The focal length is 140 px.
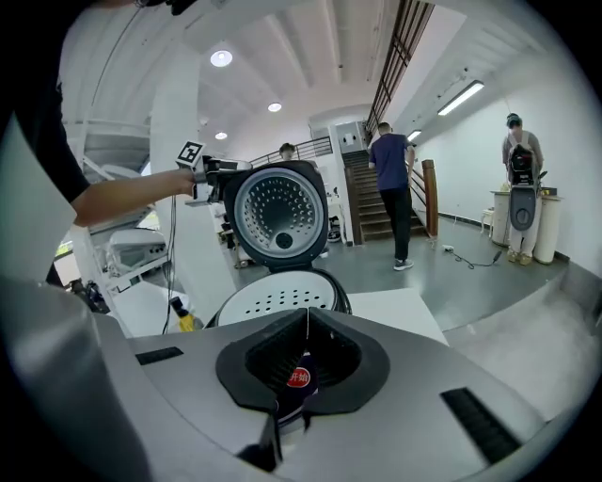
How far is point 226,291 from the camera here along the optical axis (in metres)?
0.843

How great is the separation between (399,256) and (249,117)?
26.539ft

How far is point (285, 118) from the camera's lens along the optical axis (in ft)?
17.510

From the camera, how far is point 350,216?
7.384ft

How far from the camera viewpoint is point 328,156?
545.6cm

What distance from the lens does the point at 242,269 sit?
231.0 centimetres

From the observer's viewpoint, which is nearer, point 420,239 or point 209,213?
point 209,213

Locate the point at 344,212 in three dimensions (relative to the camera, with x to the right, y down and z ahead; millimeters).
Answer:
(610, -465, 2335)

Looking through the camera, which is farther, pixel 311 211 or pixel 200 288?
pixel 200 288

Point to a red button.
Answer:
[298,378]

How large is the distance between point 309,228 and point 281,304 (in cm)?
19.9

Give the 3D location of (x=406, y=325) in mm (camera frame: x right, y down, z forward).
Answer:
(278, 242, 319)

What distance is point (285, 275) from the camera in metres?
0.370

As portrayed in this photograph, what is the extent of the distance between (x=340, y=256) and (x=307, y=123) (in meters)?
6.553

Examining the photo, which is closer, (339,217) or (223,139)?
(339,217)

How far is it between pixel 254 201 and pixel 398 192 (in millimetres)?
1517

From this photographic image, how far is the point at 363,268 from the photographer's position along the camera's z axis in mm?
1647

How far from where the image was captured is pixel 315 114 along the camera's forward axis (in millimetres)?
5283
